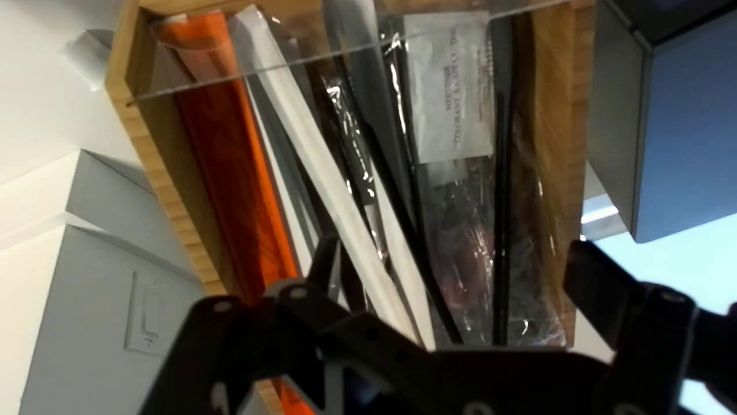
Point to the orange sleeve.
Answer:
(225, 144)

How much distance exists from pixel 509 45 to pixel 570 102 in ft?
0.126

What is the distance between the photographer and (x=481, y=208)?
0.208m

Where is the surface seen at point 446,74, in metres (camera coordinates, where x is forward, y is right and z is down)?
(0.188, 0.033, -0.060)

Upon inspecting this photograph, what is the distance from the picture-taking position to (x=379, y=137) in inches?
7.71

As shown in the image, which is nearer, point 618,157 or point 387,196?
point 387,196

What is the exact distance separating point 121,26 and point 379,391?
0.519ft

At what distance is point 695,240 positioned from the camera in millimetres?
795

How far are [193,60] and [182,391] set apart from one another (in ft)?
0.424

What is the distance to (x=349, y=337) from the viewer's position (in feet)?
0.296

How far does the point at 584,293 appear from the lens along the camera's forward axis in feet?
0.477

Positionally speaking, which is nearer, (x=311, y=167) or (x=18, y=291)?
(x=311, y=167)

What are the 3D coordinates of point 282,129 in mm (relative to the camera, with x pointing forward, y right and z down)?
(188, -40, -36)

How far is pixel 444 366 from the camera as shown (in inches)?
3.15

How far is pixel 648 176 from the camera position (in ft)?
0.812

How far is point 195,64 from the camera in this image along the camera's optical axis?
0.164m

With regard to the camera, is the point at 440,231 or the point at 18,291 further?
the point at 18,291

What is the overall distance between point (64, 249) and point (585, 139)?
1.923 ft
